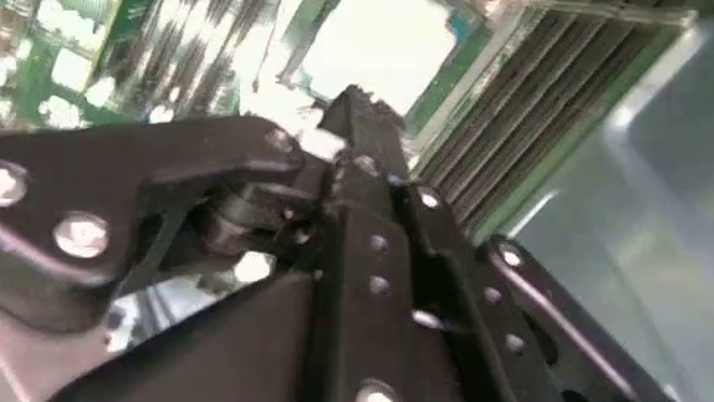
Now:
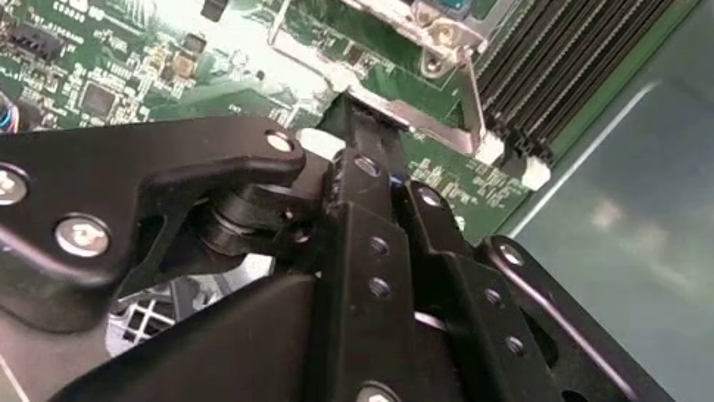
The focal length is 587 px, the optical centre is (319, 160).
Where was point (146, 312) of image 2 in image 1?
hidden
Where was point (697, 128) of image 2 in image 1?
[580, 244]
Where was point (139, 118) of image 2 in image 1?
hidden
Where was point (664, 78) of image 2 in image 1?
[563, 188]
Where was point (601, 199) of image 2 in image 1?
hidden
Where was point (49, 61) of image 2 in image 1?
hidden
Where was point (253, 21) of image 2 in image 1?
hidden
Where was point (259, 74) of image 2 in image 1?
hidden
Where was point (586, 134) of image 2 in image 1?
[503, 227]
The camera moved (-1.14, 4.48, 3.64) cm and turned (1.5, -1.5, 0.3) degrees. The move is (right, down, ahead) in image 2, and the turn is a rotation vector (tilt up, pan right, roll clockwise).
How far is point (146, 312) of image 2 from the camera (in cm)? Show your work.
Same point in image 1: hidden, so can't triangulate
Depth ≈ 24.8 cm
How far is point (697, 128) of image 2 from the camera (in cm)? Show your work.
Same point in image 1: (580, 244)
Lens distortion: small
Corrected for the turn = (580, 244) rotated by (-1.5, 1.5, -0.3) degrees = (600, 259)
Parallax in y = 259 − 128 = 131 px
Pixels from centre = 259 − 160 = 99 px
Depth = (focal length × move down − pixels from centre × move ahead) / parallax = (587 × 4.48 − 99 × 3.64) / 131 = (2629.76 − 360.36) / 131 = 2269.4 / 131 = 17.3 cm
